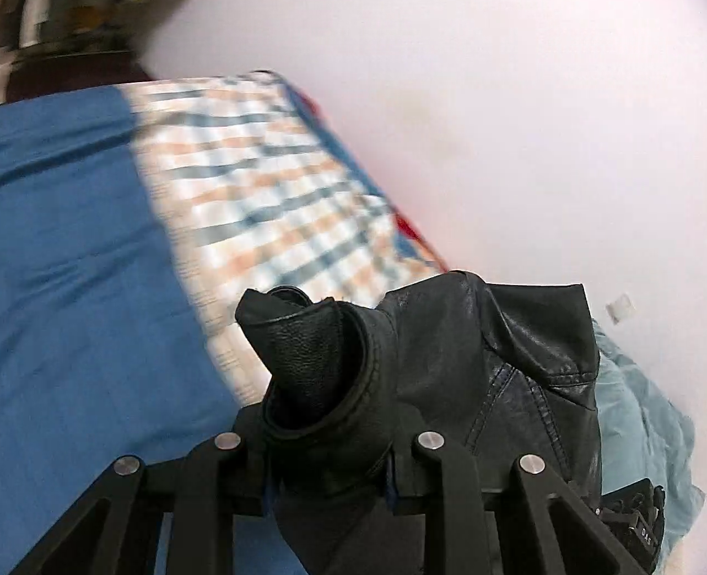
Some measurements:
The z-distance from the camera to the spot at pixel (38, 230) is 10.6 inches.
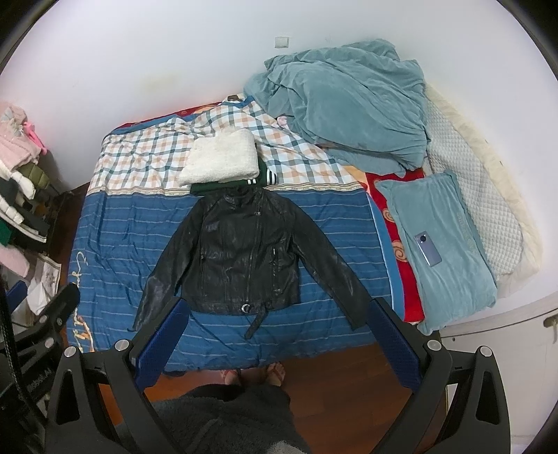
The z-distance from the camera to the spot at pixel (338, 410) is 35.6 inches.
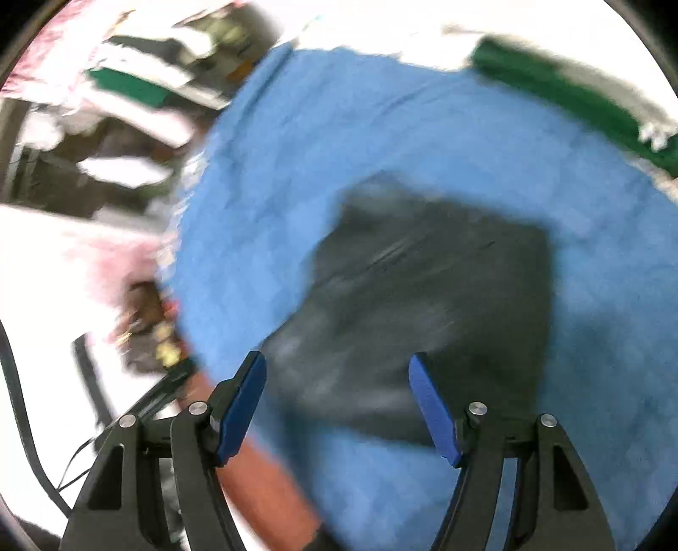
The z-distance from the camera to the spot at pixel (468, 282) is 10.5 inches.
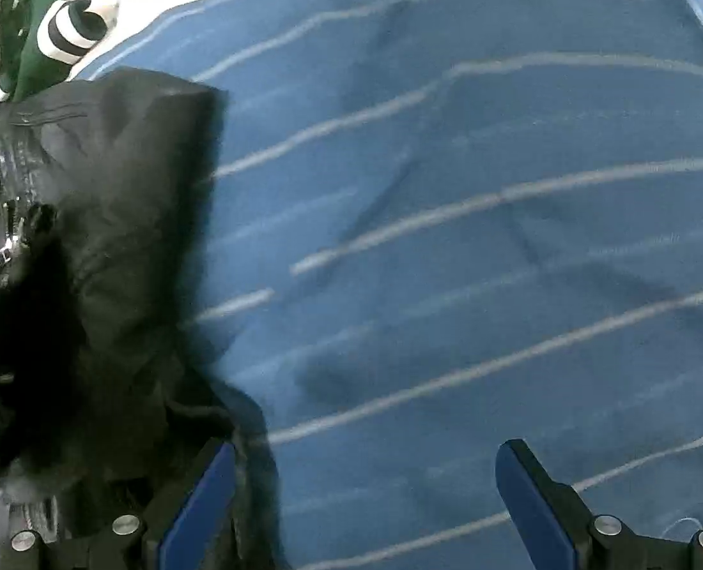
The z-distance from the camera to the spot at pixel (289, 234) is 5.8 inches.
